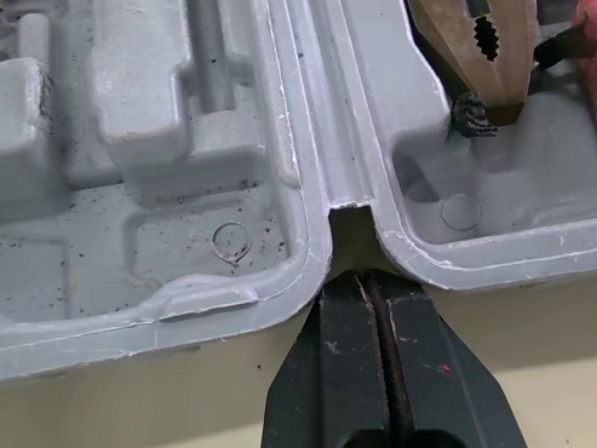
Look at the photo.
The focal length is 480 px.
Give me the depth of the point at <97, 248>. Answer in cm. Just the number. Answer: 9.6
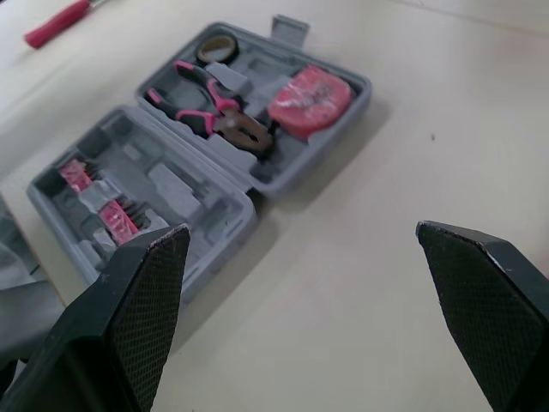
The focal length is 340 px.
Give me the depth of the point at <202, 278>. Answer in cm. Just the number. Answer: 21.3
